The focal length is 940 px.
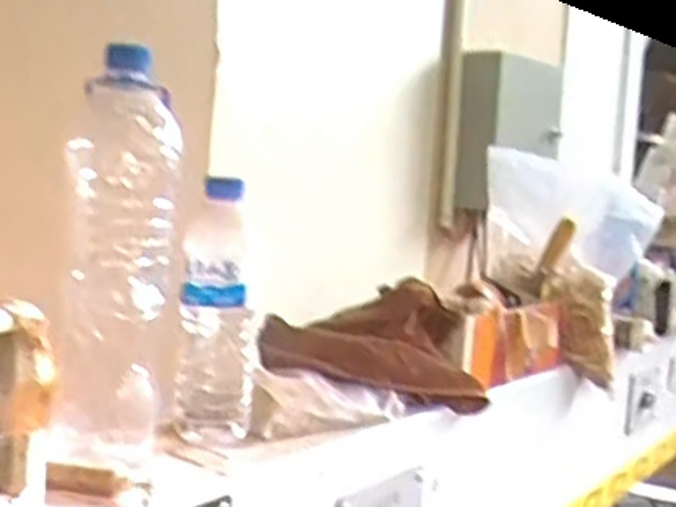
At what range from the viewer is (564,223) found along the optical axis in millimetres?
1234

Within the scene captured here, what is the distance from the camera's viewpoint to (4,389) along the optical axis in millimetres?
568

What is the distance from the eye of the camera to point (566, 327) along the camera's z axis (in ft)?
3.998

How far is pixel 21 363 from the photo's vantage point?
0.576 metres

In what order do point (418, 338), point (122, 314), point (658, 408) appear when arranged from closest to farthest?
point (122, 314) → point (418, 338) → point (658, 408)

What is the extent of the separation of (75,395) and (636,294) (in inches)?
41.07

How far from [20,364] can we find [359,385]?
0.389 metres

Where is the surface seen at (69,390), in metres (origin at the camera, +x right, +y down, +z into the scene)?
(-0.198, 0.101, 0.692)

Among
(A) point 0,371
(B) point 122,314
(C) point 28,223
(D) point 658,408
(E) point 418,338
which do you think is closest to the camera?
(A) point 0,371

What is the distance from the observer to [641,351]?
142.5 centimetres

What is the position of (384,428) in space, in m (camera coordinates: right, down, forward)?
(0.043, 0.162, 0.870)

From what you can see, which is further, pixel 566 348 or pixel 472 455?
pixel 472 455

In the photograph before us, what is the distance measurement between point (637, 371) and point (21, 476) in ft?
3.668

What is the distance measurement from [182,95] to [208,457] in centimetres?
189.6

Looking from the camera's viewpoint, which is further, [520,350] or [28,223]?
[28,223]

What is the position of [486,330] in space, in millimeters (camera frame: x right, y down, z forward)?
(160, 83, 1008)

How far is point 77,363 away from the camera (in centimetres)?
67.8

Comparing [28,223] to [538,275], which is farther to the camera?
[28,223]

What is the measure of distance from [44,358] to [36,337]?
0.051 feet

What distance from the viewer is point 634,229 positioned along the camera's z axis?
1.349 meters

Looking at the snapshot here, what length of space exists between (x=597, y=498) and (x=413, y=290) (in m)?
0.580

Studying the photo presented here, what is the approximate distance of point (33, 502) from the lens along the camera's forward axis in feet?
1.909

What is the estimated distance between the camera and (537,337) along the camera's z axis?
1104mm
